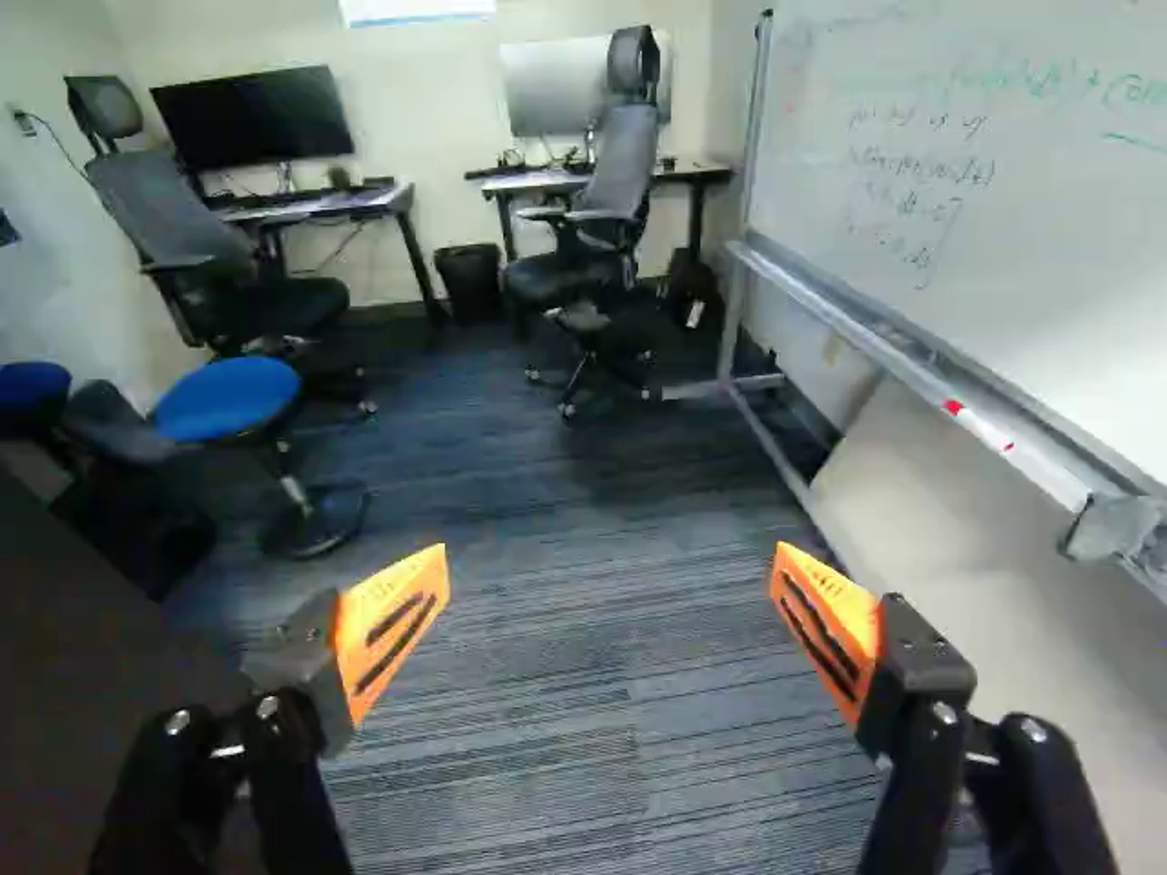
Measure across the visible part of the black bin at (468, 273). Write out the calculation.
Physical size ≈ 44.8 cm
Opposite edges: (467, 245), (470, 323)
Apparent size = sqrt((470 - 467)^2 + (323 - 245)^2) = 78 px
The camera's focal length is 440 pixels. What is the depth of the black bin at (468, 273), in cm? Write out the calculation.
Distance = focal length * physical size / apparent size = 440 * 44.8 / 78 = 252.7 cm
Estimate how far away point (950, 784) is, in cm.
8.8
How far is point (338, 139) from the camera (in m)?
2.155
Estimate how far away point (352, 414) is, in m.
2.002
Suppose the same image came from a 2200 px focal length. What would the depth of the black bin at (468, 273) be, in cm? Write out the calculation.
Distance = focal length * physical size / apparent size = 2200 * 44.8 / 78 = 1263.6 cm
